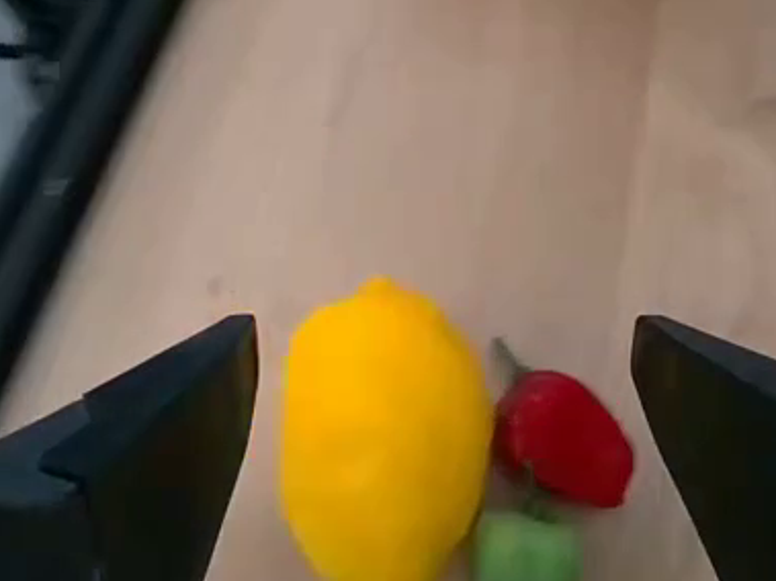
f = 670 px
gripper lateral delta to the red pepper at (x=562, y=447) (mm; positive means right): 29
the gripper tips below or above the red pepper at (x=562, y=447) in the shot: above
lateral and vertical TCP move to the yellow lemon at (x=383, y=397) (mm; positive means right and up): -12, -18
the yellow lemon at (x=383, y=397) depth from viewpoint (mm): 130
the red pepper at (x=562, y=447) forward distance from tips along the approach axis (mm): 32
